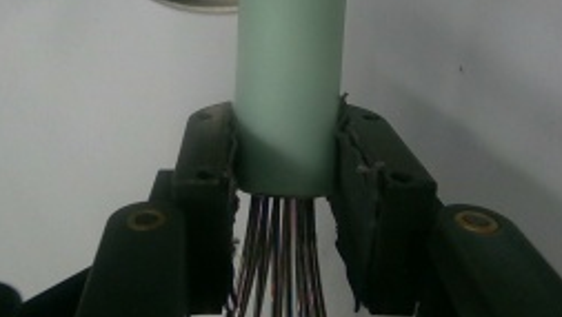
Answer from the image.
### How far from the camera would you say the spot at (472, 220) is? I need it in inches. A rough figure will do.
3

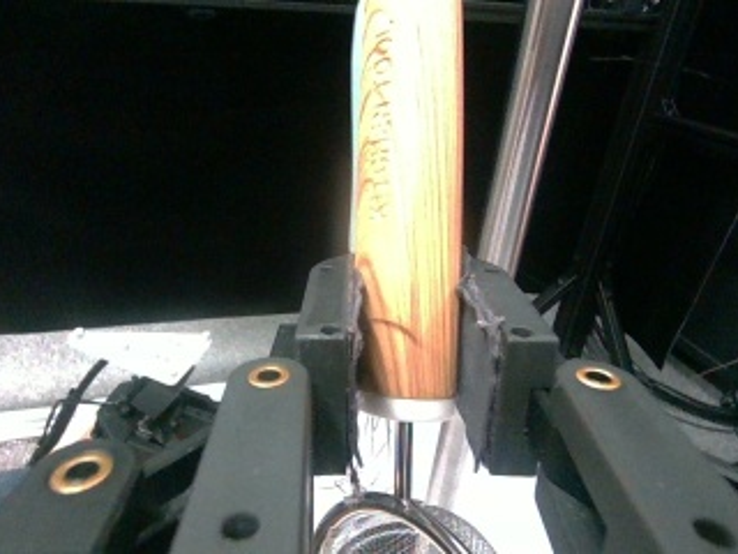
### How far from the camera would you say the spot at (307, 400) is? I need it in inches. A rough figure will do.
3

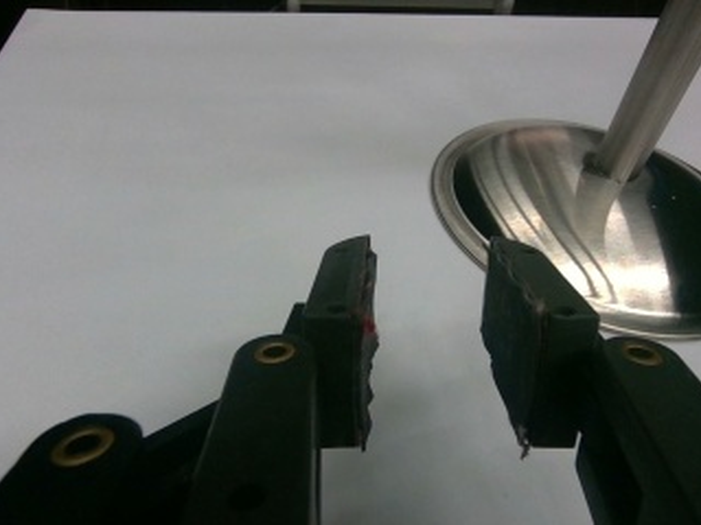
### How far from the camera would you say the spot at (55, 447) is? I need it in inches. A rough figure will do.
2

